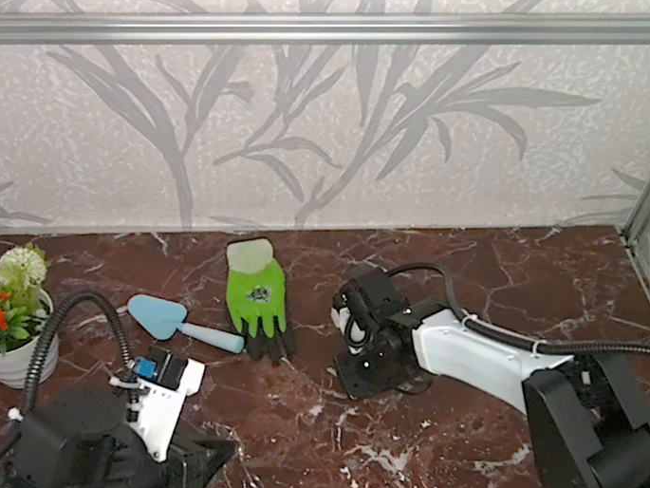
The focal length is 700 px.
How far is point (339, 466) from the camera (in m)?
0.95
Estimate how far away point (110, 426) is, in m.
0.51
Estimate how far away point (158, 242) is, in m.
1.22
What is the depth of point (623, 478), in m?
0.57
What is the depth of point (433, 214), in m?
1.25
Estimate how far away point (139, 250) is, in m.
1.21
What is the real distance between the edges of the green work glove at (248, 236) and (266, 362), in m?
0.24
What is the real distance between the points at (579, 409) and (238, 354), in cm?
57.7
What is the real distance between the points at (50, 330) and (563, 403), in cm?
40.5
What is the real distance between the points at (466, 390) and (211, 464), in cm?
50.5
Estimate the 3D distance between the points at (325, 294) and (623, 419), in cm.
60.9
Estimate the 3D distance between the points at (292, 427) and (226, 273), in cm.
30.0
